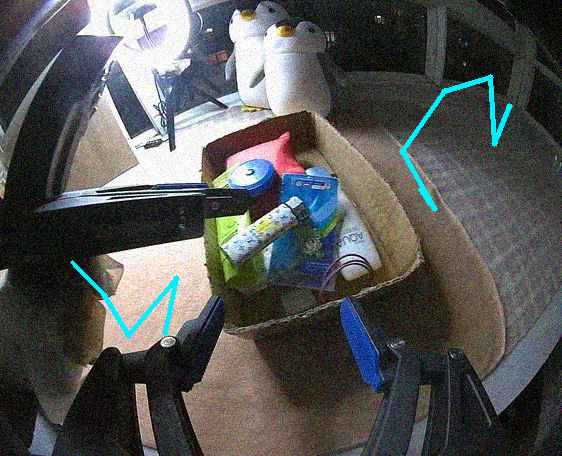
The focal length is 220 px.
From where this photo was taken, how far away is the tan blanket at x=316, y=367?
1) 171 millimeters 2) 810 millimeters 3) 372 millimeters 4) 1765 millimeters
1) 171 millimeters
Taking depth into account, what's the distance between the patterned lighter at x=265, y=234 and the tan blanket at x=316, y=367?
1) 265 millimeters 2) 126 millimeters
2) 126 millimeters
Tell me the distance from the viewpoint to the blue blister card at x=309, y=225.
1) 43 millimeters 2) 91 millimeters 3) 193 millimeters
3) 193 millimeters
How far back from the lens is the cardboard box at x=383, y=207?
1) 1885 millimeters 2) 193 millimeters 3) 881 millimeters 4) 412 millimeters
2) 193 millimeters
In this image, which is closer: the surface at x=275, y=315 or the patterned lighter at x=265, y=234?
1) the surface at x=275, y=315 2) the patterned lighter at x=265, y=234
2) the patterned lighter at x=265, y=234
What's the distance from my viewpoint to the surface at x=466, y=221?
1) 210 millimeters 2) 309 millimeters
1) 210 millimeters
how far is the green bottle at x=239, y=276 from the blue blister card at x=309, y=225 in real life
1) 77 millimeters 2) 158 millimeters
1) 77 millimeters
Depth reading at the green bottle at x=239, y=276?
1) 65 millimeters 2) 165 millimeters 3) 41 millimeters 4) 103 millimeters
2) 165 millimeters
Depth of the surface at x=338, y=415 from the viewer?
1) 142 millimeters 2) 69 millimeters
1) 142 millimeters
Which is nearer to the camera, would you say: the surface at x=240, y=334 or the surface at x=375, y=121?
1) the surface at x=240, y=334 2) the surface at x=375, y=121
1) the surface at x=240, y=334
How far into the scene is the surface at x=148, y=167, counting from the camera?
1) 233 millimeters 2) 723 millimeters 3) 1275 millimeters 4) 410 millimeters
4) 410 millimeters
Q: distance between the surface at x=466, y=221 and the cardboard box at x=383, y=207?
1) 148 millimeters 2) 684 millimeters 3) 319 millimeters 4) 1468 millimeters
1) 148 millimeters
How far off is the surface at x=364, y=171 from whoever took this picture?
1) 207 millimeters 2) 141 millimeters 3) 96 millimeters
1) 207 millimeters
